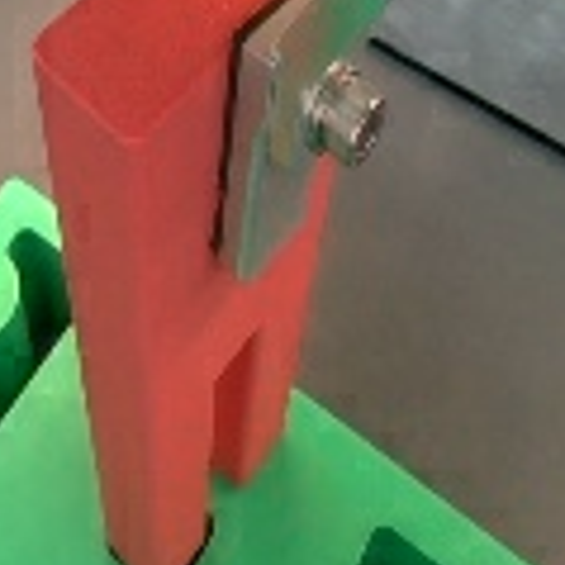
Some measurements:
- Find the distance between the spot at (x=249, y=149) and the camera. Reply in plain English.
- 125 millimetres, roughly.
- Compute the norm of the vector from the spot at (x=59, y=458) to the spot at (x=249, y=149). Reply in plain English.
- Around 148 millimetres, point to point.
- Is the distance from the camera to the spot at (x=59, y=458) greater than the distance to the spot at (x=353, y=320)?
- No.
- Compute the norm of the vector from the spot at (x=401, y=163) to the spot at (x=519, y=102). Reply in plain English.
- Straight line: 70 millimetres.
